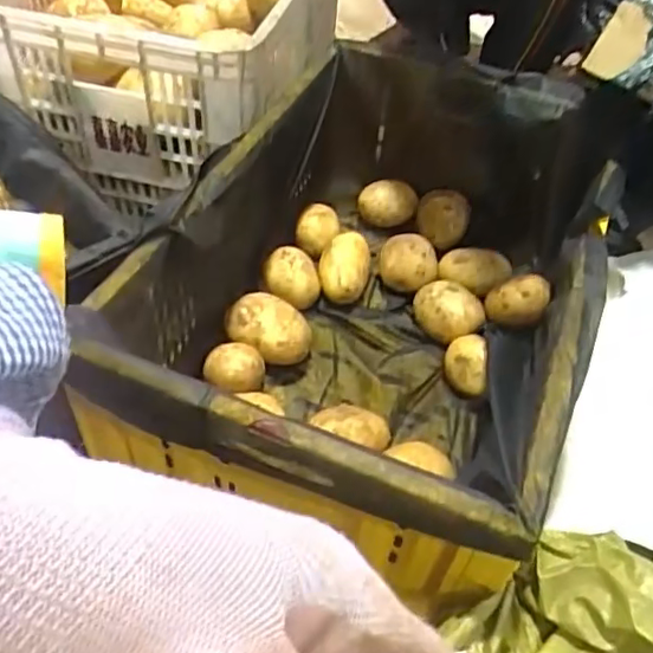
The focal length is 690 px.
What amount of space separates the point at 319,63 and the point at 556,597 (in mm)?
715

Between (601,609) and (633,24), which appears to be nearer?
(601,609)

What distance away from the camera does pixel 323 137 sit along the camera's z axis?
0.98 metres

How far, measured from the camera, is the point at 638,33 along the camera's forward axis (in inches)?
31.02

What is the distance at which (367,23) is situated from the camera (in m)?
1.59

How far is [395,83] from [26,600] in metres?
0.94

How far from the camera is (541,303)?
79.9cm

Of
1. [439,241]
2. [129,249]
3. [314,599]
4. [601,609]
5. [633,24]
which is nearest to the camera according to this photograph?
[314,599]

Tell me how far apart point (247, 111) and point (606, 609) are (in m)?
0.63

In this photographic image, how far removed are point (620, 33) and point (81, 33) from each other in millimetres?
604

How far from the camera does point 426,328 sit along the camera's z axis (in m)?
0.85

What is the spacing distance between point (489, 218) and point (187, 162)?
42.8 cm

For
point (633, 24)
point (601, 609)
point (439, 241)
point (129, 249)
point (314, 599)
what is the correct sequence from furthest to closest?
point (439, 241) > point (633, 24) > point (129, 249) > point (601, 609) > point (314, 599)

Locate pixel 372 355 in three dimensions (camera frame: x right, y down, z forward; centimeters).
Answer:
(5.6, 3.5, 83.7)

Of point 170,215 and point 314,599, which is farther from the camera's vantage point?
point 170,215

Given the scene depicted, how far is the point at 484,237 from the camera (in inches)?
39.59

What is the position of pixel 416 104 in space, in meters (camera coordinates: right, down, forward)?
(0.125, -0.307, 0.952)

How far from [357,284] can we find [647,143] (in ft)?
1.20

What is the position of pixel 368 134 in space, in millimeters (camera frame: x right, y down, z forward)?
(60, -276, 986)

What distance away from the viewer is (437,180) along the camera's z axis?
0.98m

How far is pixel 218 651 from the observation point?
98 millimetres

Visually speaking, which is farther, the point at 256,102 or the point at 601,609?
the point at 256,102

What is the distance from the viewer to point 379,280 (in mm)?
920
